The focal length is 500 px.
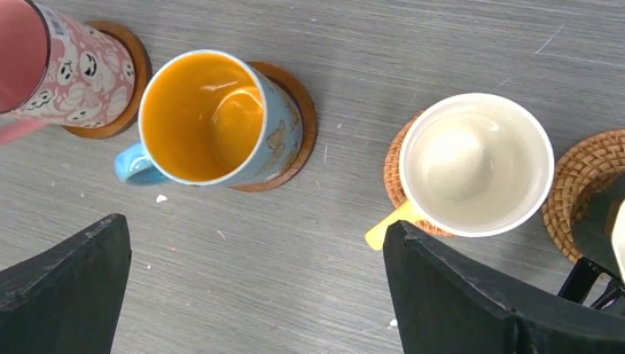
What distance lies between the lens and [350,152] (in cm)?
40.6

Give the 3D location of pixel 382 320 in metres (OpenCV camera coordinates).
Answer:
(0.054, 0.114, 0.403)

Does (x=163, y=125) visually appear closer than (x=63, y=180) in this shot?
Yes

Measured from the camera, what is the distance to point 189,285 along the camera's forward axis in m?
0.43

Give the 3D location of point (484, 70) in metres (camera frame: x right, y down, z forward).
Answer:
(0.129, -0.081, 0.388)

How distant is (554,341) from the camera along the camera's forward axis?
0.218 feet

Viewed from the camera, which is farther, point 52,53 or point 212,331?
point 212,331

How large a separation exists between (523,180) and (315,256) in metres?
0.17

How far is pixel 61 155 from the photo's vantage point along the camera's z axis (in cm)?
45.5

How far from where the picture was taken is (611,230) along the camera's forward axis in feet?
0.87

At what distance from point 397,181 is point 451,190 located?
4.0 cm

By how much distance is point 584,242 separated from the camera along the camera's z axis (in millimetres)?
319

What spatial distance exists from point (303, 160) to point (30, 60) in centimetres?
22.2

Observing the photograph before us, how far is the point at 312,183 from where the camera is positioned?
0.41 m

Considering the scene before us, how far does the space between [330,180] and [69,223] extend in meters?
0.25

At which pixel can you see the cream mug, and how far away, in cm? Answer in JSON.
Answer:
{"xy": [474, 163], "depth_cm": 37.7}

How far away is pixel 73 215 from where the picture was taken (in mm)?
453
